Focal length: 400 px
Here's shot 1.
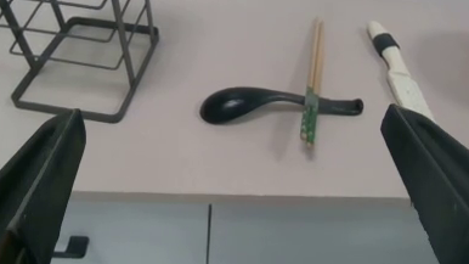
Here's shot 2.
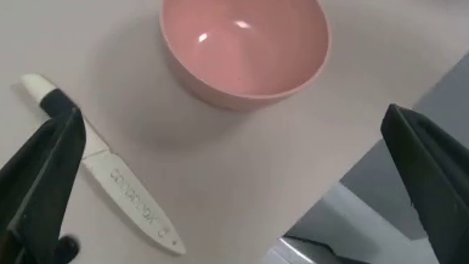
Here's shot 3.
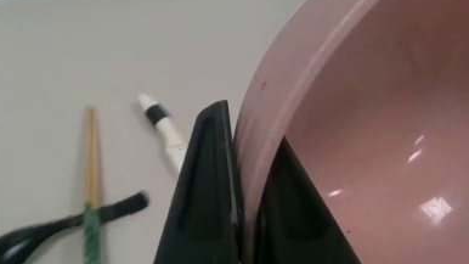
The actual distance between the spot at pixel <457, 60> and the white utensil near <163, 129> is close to 13.8 inches.
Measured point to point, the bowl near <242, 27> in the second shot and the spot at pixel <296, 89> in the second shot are 4.4 inches apart.
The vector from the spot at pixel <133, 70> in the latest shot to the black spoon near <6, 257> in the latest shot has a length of 11.6 inches.
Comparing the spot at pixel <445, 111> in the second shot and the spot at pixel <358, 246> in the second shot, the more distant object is the spot at pixel <358, 246> in the second shot.
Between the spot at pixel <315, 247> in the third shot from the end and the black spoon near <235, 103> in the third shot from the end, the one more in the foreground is the black spoon near <235, 103> in the third shot from the end.
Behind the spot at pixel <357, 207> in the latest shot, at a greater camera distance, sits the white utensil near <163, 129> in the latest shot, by 11.8 inches.
